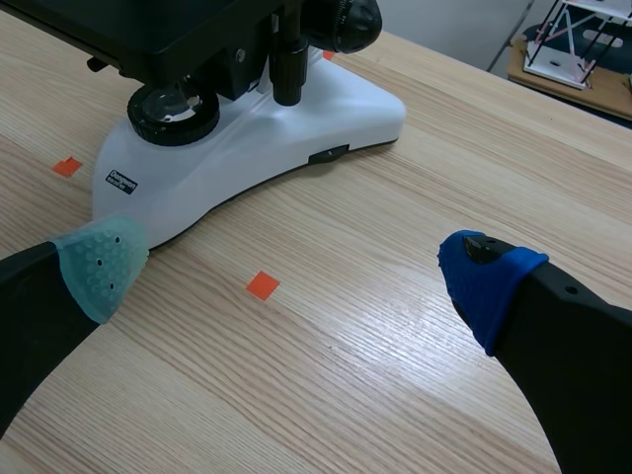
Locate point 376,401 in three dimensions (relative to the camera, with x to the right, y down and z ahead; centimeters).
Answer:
(3.7, 11.4, 26.4)

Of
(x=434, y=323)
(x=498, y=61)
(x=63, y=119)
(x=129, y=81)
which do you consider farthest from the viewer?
(x=498, y=61)

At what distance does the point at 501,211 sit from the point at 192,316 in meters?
0.289

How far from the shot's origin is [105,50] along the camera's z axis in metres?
0.161

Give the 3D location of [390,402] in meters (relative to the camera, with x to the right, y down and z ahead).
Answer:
(0.047, 0.115, 0.265)

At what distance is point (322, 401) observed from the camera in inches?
10.27

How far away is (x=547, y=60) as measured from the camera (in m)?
0.979

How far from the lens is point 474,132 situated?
1.380ft

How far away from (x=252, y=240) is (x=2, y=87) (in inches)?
12.48

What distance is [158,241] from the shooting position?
29.1 cm

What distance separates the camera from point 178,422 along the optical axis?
0.246 m

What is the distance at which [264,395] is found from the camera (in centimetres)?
25.9

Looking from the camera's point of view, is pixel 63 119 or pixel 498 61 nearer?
pixel 63 119

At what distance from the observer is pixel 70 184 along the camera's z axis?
0.334 metres

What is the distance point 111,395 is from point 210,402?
6.5cm

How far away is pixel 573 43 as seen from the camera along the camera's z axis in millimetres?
990

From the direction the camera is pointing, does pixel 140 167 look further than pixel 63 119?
No

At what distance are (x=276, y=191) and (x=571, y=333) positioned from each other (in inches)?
11.73

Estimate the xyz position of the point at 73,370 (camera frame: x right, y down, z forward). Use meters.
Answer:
(-0.167, 0.091, 0.256)

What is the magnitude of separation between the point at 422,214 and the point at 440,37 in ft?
3.832

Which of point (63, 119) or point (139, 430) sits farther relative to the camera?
point (63, 119)

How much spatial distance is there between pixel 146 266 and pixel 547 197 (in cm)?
37.4

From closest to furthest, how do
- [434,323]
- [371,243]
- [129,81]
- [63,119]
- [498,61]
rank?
1. [434,323]
2. [371,243]
3. [63,119]
4. [129,81]
5. [498,61]
